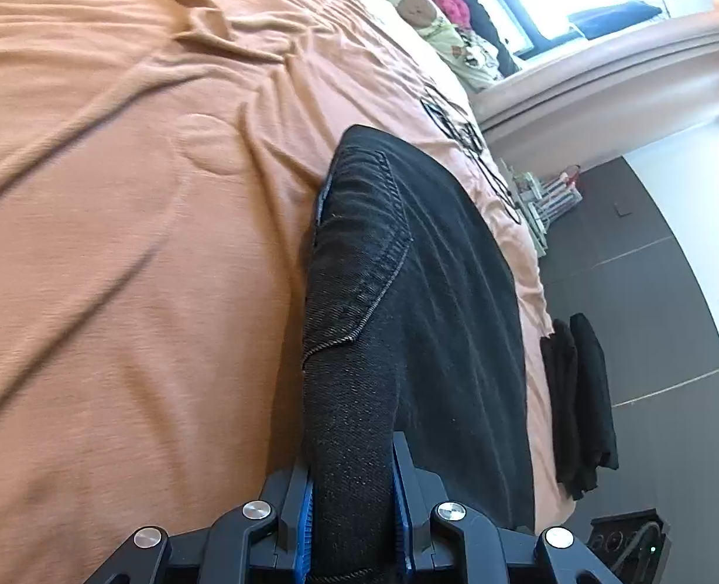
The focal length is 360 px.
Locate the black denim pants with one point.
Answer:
(423, 293)

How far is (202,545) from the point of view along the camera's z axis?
0.191 feet

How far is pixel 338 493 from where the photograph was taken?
86 millimetres

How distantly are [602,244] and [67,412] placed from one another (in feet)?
6.593

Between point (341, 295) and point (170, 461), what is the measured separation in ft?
0.287

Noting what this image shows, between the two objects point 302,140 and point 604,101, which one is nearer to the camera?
point 302,140

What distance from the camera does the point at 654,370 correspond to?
1.143 meters

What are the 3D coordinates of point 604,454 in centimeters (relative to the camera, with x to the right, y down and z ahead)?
(41.9, 25.3, 45.7)

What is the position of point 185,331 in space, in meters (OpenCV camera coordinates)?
(-0.070, 0.014, 0.132)

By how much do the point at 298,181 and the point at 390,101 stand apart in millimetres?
321

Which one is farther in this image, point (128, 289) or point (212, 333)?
point (212, 333)

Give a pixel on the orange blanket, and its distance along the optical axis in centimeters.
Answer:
[84, 234], 11.1 centimeters

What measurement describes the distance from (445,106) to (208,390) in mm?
877

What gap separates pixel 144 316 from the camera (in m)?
0.120

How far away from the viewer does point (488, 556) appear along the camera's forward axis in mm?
54

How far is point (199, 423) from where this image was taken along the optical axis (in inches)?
4.71

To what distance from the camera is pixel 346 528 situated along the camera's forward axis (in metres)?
0.081

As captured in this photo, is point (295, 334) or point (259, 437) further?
point (295, 334)

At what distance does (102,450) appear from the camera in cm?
8.6
